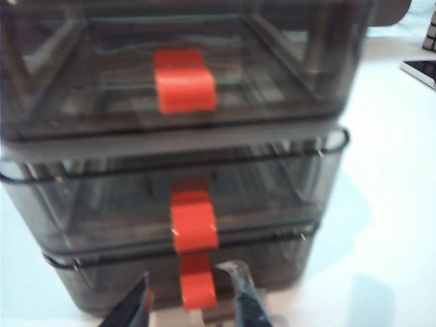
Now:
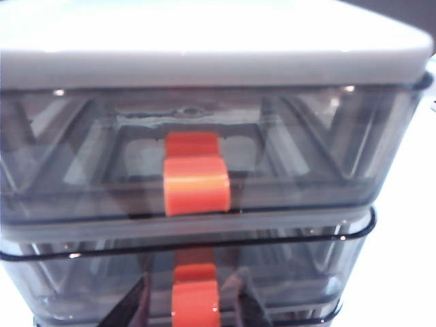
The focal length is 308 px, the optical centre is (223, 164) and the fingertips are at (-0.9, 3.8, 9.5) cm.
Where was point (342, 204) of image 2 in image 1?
[316, 116]
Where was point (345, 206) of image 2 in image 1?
[318, 118]
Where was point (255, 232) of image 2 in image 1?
[241, 149]
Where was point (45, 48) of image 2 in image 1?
out of view
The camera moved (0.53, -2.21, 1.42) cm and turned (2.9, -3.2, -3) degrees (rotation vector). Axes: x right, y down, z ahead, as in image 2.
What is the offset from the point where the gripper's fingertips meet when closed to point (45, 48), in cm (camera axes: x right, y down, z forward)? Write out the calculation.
In image 1: out of view, so can't triangulate
Depth by eye ≈ 7.5 cm
Right of the camera = (x - centre x) · depth / focal length = (45 - 223) · 7.5 / 308 = -4.3 cm
Down from the camera = (y - centre y) · depth / focal length = (48 - 164) · 7.5 / 308 = -2.8 cm
From the fingertips = (right, down, depth) - fingertips = (-4.3, -2.8, 7.5) - (-0.9, 3.8, 9.5) = (-3.4, -6.6, -2.0) cm
Between the fingers? no
